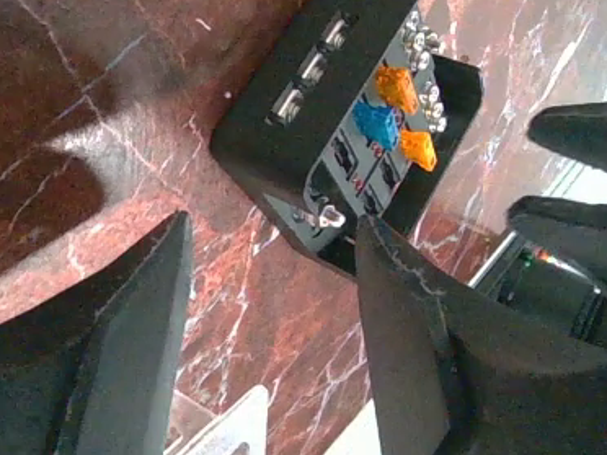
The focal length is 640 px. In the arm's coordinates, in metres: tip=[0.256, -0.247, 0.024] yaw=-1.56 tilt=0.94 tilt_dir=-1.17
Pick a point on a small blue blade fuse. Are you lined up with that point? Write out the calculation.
Small blue blade fuse: at (374, 121)
Spot straight below the gripper: (168, 178)
Error right in the picture ≈ 0.051 m
Error up in the picture ≈ 0.004 m
Picture right, in the arm's axes = (cos(yaw), sin(yaw)) = (cos(-1.56), sin(-1.56)) = (0.011, -1.000)
Picture up, in the arm's axes = (-sin(yaw), cos(yaw)) = (1.000, 0.011)
Move = error right * picture right + error up * picture up = 0.051 * (0.011, -1.000) + 0.004 * (1.000, 0.011) = (0.005, -0.051) m
New position = tip + move = (0.256, -0.247) + (0.005, -0.051) = (0.261, -0.298) m
Distance to move = sqrt(0.005^2 + (-0.051)^2) = 0.051 m
Lined up (within 0.02 m)? 0.051 >= 0.02, so no
